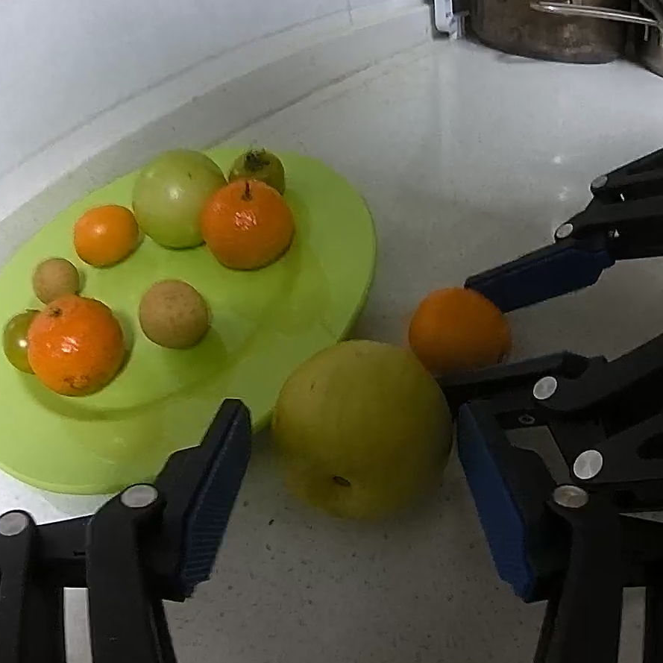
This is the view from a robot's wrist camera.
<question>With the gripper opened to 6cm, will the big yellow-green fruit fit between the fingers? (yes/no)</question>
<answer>Yes.</answer>
